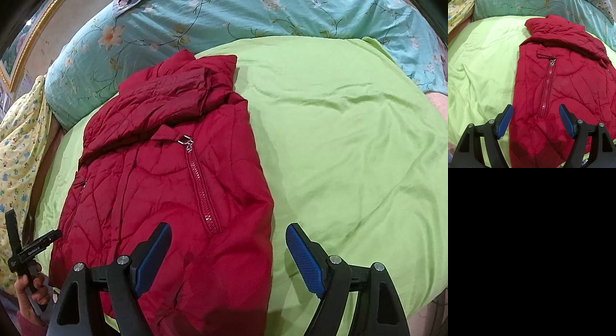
Q1. The spot at pixel [550, 101] is how far from the camera (inches)?
A1. The photo places the spot at pixel [550, 101] at a depth of 6.0 inches.

Q2. The spot at pixel [566, 29] — depth (inches)?
A2. The photo places the spot at pixel [566, 29] at a depth of 8.9 inches.

Q3. If I'm looking through this camera, how far away is the big red puffy jacket at [565, 80] (inches)?
A3. The scene depth at the big red puffy jacket at [565, 80] is 7.0 inches.

